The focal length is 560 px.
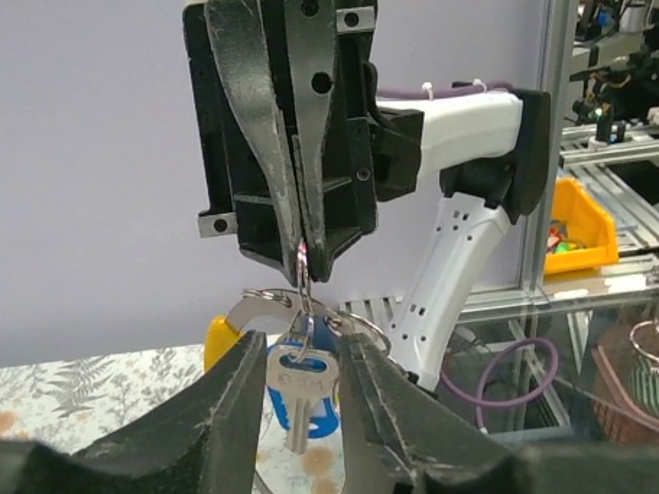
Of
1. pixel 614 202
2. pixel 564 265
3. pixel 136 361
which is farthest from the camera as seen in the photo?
pixel 614 202

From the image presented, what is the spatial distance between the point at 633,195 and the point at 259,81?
1.080 m

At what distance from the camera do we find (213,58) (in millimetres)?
223

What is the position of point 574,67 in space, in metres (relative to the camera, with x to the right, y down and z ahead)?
(0.351, -0.258, 0.824)

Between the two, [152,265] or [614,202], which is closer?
[152,265]

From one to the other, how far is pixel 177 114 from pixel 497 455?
0.714 meters

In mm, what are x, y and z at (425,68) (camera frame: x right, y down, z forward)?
(120, -223, 717)

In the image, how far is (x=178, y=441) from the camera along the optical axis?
74 millimetres

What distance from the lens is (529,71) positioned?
0.727 metres

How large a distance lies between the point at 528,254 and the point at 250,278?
0.418 m

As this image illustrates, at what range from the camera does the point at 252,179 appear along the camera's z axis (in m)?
0.229

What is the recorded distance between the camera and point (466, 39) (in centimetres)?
70.2

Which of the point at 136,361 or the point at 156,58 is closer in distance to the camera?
the point at 156,58

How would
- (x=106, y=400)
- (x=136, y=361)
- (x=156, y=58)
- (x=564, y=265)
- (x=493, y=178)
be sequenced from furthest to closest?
1. (x=564, y=265)
2. (x=136, y=361)
3. (x=106, y=400)
4. (x=156, y=58)
5. (x=493, y=178)

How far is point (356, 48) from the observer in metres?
0.244

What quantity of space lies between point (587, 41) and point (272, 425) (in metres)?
0.721

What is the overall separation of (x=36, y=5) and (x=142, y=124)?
17.3 cm

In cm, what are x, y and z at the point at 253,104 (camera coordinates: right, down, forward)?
(-2.7, -5.1, 20.3)

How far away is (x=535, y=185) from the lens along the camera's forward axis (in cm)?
56.4

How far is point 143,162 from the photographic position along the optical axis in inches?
29.47

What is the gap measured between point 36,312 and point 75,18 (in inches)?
17.72

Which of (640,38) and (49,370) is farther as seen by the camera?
(640,38)

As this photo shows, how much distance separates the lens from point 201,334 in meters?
0.898
